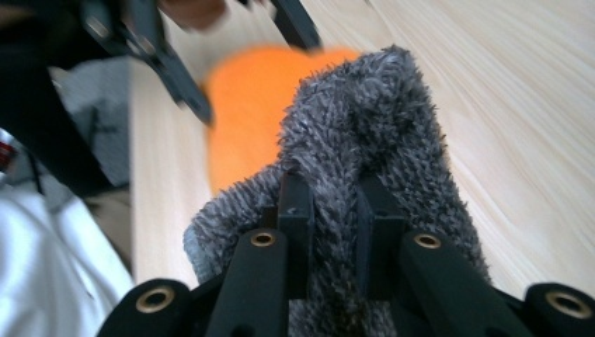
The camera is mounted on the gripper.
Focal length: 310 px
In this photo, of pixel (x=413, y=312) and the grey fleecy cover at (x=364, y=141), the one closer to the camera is pixel (x=413, y=312).
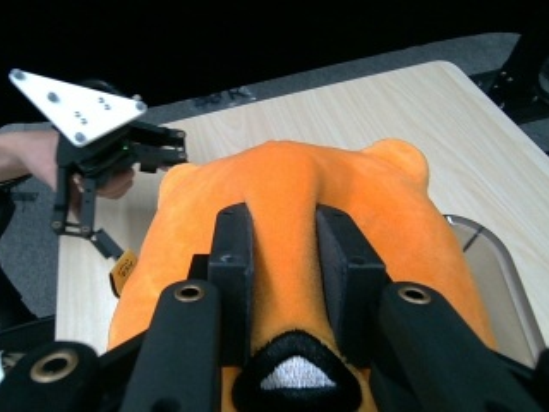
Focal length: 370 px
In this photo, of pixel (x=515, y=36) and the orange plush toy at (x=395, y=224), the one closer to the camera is the orange plush toy at (x=395, y=224).
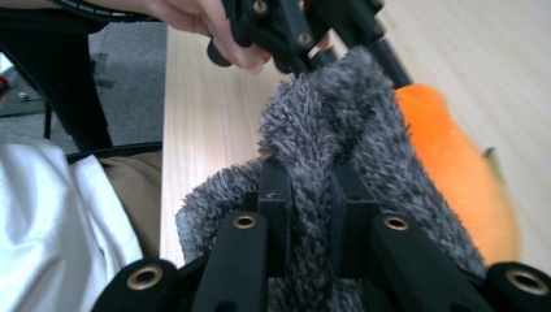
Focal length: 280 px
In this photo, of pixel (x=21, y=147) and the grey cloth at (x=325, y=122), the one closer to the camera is the grey cloth at (x=325, y=122).
